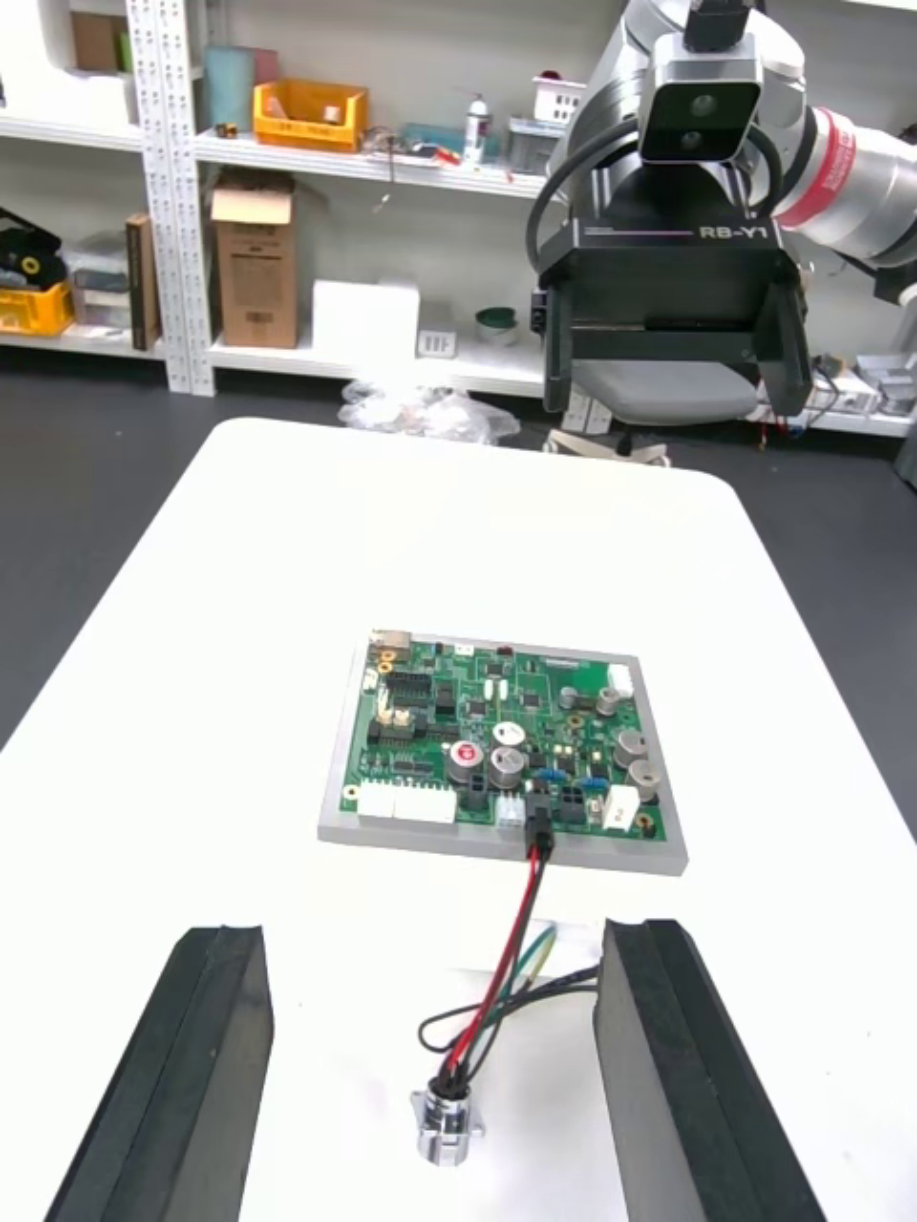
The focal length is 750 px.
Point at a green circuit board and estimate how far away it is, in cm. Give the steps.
Position in the image: (409, 711)
Edge pixels: (355, 722), (617, 745)
Apparent size = sqrt((617 - 355)**2 + (745 - 722)**2) = 263 px
Physical size ~ 15.8 cm
Distance = focal length * physical size / apparent size = 750 * 15.8 / 263 = 45.1 cm
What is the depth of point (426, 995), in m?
0.46
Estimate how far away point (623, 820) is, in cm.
39.6
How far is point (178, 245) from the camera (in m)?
2.37
